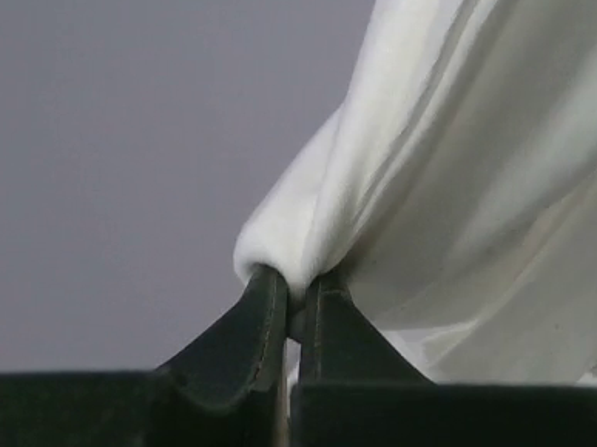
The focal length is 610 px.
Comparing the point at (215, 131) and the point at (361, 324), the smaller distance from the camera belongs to the point at (361, 324).
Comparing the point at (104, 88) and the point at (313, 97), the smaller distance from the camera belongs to the point at (104, 88).
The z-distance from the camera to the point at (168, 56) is 0.432 m.
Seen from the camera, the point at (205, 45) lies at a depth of 0.436 m.
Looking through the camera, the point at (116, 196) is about 0.473 m away.
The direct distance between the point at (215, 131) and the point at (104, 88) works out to 0.090 m.
